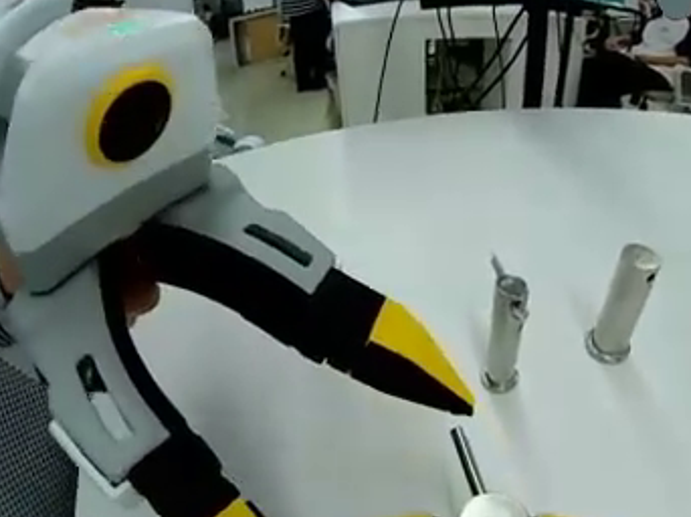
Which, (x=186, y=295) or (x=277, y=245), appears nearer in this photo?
(x=277, y=245)

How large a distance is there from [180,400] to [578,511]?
0.209 metres

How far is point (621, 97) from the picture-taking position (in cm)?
182.7

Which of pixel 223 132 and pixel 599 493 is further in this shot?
pixel 223 132

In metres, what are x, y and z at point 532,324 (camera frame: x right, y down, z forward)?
(0.102, 0.035, 0.217)

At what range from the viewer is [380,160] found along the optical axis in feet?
1.344

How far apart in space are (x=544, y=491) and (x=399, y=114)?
1897 mm

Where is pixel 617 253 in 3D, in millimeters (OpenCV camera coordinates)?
(185, -9, 253)

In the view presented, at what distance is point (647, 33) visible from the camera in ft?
5.394

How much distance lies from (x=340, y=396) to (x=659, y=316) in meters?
0.191

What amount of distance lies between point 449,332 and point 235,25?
5261 millimetres

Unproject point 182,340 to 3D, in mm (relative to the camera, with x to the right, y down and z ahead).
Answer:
(-106, 47, 258)

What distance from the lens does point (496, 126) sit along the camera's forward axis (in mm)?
453

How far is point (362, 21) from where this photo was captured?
1.647 metres

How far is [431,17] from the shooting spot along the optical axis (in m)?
1.605

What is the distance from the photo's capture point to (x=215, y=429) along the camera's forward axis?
201 millimetres

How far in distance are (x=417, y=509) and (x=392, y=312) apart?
0.084 m

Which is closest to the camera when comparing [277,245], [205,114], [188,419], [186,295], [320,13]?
[205,114]

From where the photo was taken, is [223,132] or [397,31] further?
[397,31]

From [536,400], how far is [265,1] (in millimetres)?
5626

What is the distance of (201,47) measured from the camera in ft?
0.329

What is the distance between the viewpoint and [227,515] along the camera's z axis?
0.088 meters

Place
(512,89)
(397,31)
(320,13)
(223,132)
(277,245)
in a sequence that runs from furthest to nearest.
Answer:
(320,13)
(512,89)
(397,31)
(223,132)
(277,245)
